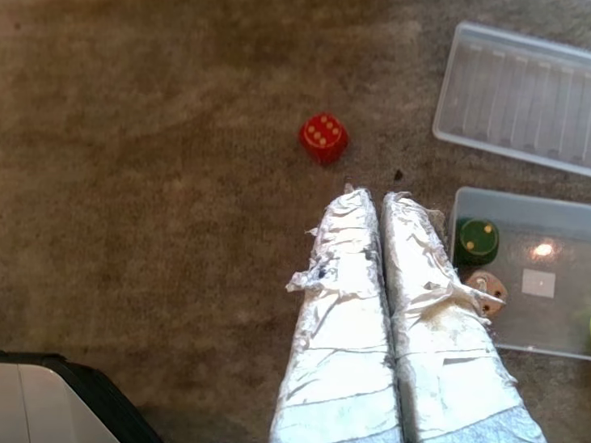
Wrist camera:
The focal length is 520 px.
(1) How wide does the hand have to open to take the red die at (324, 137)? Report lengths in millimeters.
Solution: That'd be about 63 mm.
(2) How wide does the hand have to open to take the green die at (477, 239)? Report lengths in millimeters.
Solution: That'd be about 54 mm.
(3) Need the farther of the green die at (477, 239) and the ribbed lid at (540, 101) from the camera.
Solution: I think the ribbed lid.
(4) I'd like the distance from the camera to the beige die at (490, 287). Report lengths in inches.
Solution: The camera is 23.9 in from the beige die at (490, 287).
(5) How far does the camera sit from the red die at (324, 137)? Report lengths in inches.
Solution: I'd estimate 26.1 in.
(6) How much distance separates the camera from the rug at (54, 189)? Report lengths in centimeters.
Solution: 69.5 cm, roughly.
